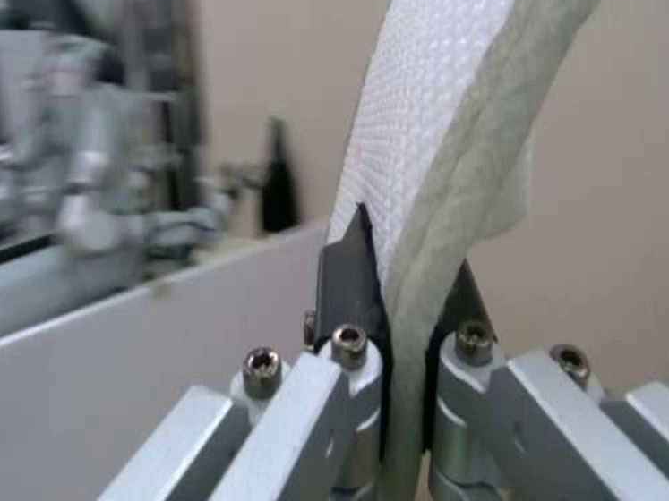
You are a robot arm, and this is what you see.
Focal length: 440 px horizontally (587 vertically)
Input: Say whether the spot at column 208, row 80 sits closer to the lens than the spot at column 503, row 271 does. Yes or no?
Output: no
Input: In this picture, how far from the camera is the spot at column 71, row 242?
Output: 101.4 cm
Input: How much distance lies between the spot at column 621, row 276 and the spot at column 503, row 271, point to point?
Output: 30.1 cm
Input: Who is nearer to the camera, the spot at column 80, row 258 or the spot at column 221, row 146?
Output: the spot at column 80, row 258
